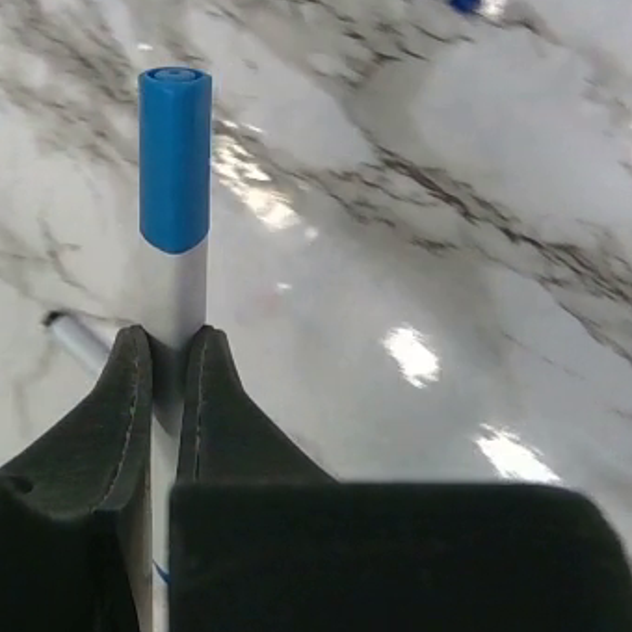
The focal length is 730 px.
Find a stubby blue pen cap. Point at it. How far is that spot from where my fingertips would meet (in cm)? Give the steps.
Where the fingertips would meet: pixel (179, 347), depth ≈ 14.9 cm
Stubby blue pen cap: pixel (173, 93), depth ≈ 11.6 cm
Forward = object depth − fingertip depth = 11.6 − 14.9 = -3.3 cm
Right of the fingertips ≈ 0.0 cm
Down from the fingertips ≈ -4.5 cm
Distance = √(forward² + right² + down²) = √((-3.3)² + 0.0² + (-4.5)²) = 5.6 cm
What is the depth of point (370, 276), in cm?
22.1
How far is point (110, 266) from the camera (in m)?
0.26
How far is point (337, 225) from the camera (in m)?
0.22
